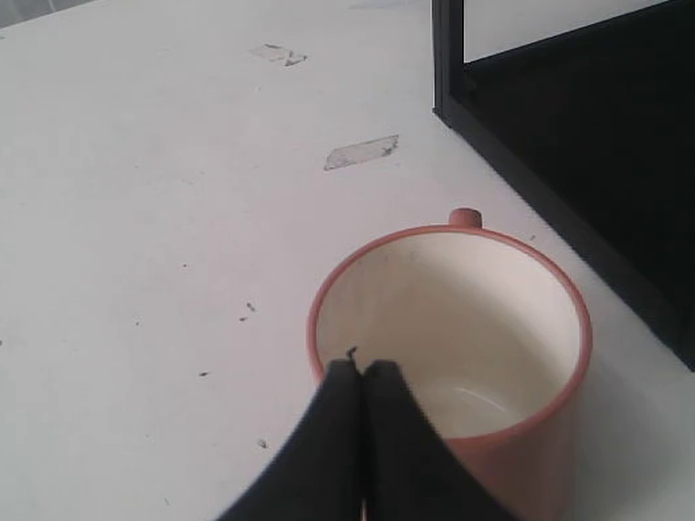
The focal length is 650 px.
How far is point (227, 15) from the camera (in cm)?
60.9
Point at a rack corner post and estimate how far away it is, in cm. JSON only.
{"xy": [448, 23], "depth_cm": 38.4}
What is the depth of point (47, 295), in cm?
34.6
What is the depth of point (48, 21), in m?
0.643
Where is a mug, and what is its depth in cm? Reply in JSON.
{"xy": [516, 342], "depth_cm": 22.8}
